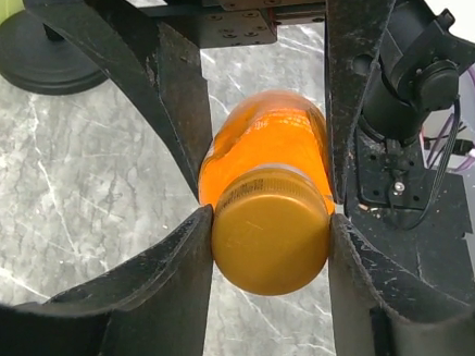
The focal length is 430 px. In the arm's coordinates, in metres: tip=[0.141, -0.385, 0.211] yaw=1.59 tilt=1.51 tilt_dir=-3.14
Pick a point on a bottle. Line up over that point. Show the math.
Bottle: at (263, 174)
Where the gripper would land: (275, 222)
Gap right in the image ~ -0.007 m
Gap up in the image ~ 0.008 m
Image right, in the arm's axes = (cos(yaw), sin(yaw)) = (cos(1.59), sin(1.59)) = (-0.019, 1.000)
Image up, in the arm's axes = (-sin(yaw), cos(yaw)) = (-1.000, -0.019)
Move = gap right * image right + gap up * image up = -0.007 * (-0.019, 1.000) + 0.008 * (-1.000, -0.019) = (-0.008, -0.007) m
Goal = tip + move = (0.141, -0.385) + (-0.008, -0.007) = (0.133, -0.392) m
Distance to move = sqrt((-0.008)**2 + (-0.007)**2) = 0.011 m
Lined up to begin with (within 0.02 m)? 0.011 < 0.02, so yes
